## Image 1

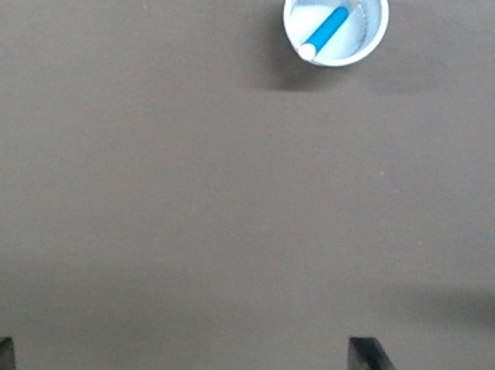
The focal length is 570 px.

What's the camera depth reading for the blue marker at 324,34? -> 0.51 m
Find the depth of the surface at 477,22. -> 0.59 m
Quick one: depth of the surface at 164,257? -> 0.65 m
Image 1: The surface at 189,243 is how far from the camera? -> 0.65 m
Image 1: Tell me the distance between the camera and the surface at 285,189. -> 0.63 m
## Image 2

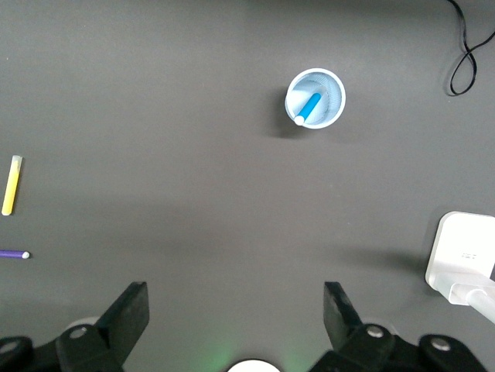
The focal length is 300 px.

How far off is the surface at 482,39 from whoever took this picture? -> 0.52 m
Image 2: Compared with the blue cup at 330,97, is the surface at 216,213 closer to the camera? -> no
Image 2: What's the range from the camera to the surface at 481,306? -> 0.51 m
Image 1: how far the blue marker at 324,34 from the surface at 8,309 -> 0.49 m
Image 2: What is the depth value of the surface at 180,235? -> 0.63 m
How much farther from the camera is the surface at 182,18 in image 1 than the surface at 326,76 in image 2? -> 0.14 m
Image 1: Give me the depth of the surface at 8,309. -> 0.68 m
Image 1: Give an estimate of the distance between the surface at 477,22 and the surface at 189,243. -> 0.38 m
